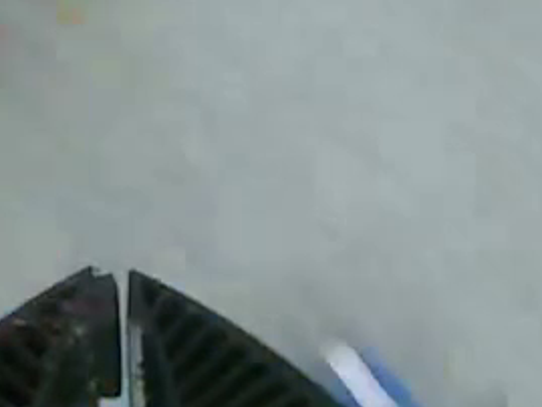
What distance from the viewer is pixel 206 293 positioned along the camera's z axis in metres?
0.28

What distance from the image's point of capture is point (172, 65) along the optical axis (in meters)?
0.27

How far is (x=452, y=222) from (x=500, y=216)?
0.87 inches

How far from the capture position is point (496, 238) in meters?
0.34

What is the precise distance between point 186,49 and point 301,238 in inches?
2.82

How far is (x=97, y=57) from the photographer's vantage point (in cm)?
25.8

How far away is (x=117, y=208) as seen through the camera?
264 mm

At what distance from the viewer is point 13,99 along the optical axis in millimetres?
246

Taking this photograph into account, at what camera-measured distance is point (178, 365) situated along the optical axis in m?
0.11

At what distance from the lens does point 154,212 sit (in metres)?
0.27

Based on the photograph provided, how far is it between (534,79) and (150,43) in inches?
6.05

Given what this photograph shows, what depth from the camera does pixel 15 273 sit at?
0.25 m

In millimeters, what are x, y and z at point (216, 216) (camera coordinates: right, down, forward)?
(-17, 4, 281)

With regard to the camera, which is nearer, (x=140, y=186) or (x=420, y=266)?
(x=140, y=186)

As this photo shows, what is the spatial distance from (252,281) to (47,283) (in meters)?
0.07

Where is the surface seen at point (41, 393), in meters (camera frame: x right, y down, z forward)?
(-0.027, 0.022, 0.105)

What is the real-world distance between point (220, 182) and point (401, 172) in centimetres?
7.0

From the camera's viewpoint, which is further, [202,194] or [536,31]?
[536,31]

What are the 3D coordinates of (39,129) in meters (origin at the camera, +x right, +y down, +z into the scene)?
(-0.065, -0.021, 0.250)

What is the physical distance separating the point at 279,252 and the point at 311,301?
0.067 ft

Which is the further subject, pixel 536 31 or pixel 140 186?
pixel 536 31
